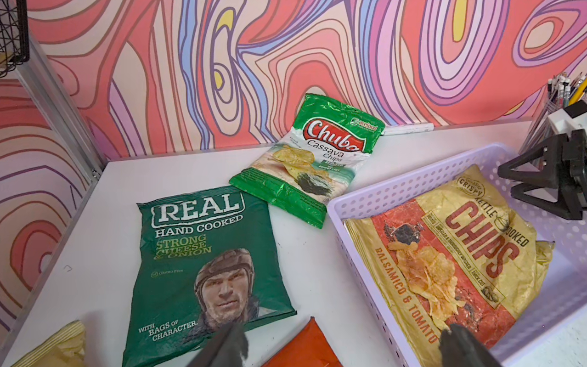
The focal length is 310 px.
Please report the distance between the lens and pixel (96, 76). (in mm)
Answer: ~580 mm
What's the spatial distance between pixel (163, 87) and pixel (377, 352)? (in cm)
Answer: ~54.2 cm
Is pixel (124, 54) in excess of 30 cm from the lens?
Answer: Yes
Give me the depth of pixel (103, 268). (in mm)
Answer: ~498 mm
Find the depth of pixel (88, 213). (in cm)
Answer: ~57.7 cm
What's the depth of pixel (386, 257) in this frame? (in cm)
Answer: ~43.2 cm
